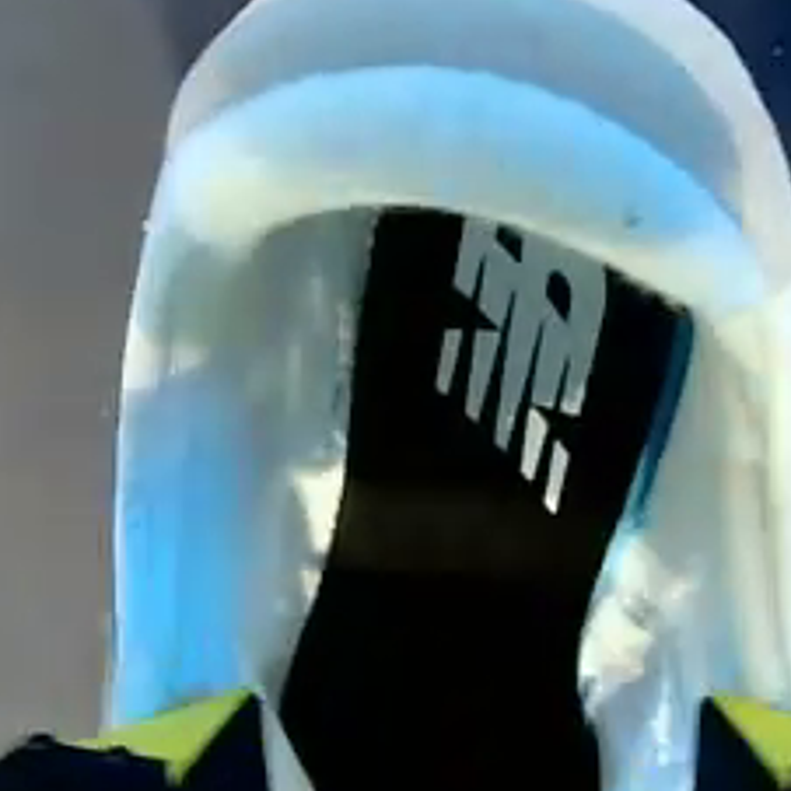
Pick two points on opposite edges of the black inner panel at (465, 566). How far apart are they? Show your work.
True span ≈ 5.2 cm
Endpoints: (331, 540), (592, 591)
Span in the image = sqrt((592 - 331)^2 + (591 - 540)^2) = 266 px
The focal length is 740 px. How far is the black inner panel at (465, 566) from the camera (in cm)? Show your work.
Distance from the camera = focal length * true span / span in the image = 740 * 5.2 / 266 = 14.5 cm
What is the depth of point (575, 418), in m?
0.125
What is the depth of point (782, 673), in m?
0.093
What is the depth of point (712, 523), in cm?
9.9
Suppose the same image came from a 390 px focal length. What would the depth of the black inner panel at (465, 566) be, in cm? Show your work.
Distance from the camera = focal length * true span / span in the image = 390 * 5.2 / 266 = 7.6 cm
